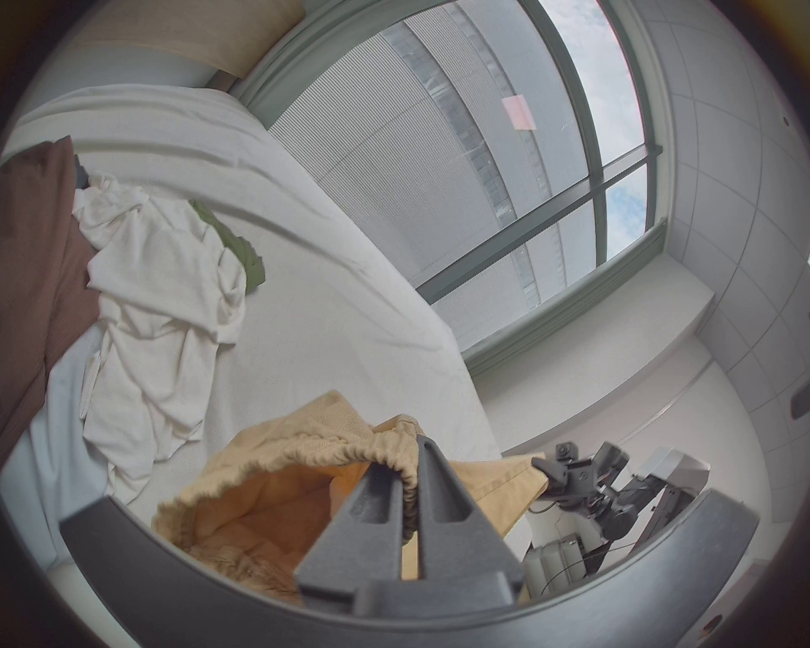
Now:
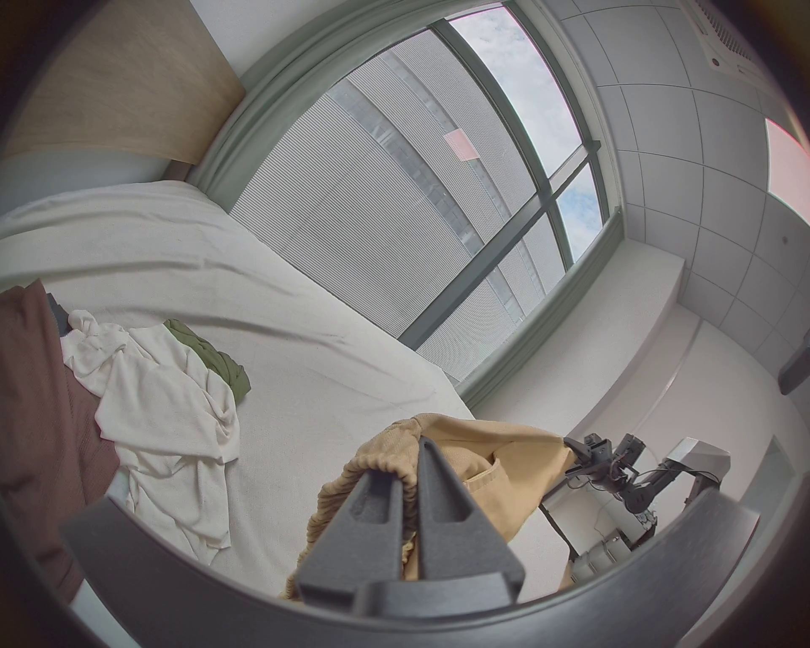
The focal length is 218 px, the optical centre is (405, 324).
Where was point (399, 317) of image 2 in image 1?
[418, 270]
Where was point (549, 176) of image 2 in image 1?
[604, 164]
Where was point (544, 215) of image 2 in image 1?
[590, 202]
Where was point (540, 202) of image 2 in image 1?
[589, 187]
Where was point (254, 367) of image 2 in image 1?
[272, 264]
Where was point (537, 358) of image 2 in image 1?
[547, 344]
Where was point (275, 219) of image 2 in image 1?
[314, 143]
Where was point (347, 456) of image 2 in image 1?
[350, 376]
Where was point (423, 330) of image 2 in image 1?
[437, 290]
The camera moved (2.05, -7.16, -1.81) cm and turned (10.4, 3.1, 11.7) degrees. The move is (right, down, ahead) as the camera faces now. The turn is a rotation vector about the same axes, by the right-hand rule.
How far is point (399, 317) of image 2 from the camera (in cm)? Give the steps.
Same point in image 1: (418, 270)
Lens distortion: small
With the camera's turn undone = (418, 270) rotated by (-10.4, -3.1, -11.7) degrees = (399, 310)
Parallax in y = 310 - 317 = -7 px, too small to triangulate
Depth ≈ 153.3 cm
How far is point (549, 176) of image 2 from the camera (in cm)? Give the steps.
Same point in image 1: (604, 164)
Lens distortion: too large to triangulate
Depth ≈ 138.0 cm
